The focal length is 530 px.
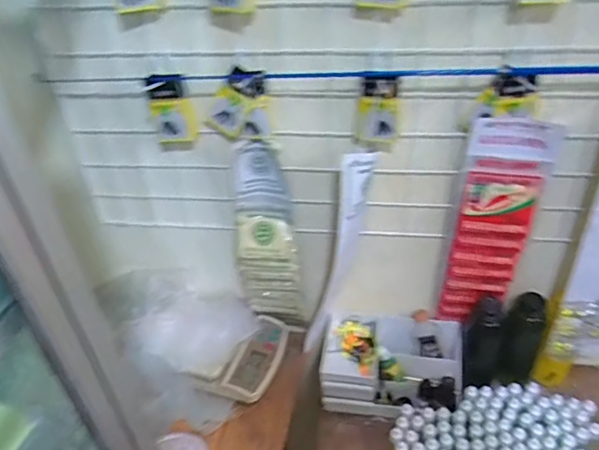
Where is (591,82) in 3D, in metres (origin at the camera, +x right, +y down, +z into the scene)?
(0.330, -0.161, 0.598)

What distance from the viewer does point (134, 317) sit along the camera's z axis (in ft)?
2.958

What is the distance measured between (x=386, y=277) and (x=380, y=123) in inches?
11.40

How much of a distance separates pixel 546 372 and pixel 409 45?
602mm

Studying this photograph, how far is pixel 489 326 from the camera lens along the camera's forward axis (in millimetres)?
867

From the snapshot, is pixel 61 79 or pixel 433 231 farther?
pixel 433 231

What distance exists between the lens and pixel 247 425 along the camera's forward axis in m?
0.794

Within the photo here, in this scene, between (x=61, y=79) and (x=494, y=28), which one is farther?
(x=61, y=79)

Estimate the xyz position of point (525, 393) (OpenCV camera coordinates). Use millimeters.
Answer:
(368, 274, 860)

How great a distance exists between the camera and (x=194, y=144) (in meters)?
0.787

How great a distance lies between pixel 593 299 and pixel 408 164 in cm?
34.9

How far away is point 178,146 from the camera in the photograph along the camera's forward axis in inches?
31.38

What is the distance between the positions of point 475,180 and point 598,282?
24.1 cm

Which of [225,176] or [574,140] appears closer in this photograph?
[574,140]

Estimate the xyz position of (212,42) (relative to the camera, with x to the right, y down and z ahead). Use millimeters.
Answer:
(-113, -236, 685)

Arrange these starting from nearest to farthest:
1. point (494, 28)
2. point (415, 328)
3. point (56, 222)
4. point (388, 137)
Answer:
point (56, 222)
point (494, 28)
point (388, 137)
point (415, 328)

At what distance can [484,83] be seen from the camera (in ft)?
2.111

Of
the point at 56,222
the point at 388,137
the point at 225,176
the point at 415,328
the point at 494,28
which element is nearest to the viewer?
the point at 56,222

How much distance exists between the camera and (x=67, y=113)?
77.3 cm

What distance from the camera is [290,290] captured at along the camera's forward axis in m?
0.874

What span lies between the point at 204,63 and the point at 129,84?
12.2 cm

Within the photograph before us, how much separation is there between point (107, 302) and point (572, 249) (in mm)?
774

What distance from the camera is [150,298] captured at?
0.925m
